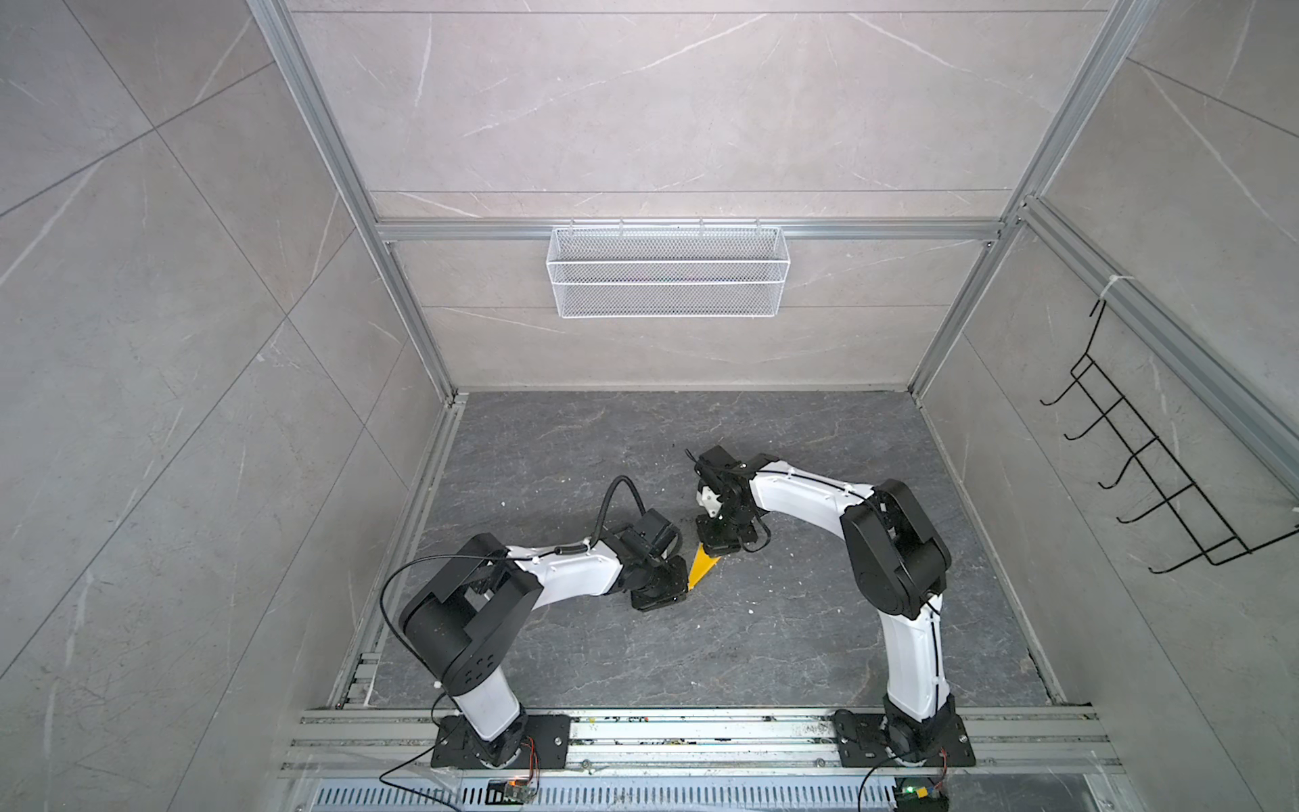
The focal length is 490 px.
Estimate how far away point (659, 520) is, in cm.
73.9
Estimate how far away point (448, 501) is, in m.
1.032
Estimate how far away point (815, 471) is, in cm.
108.1
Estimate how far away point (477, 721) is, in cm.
59.0
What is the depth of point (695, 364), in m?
1.210
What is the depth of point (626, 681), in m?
0.810
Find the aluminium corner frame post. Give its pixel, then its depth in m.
(454, 401), 1.249 m
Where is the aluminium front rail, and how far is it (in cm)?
(394, 742), 76.1 cm
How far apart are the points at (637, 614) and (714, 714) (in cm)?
20.1
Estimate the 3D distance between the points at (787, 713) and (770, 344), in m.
0.768
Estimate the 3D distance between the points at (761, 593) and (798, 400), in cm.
51.9
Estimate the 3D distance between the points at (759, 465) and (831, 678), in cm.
38.7
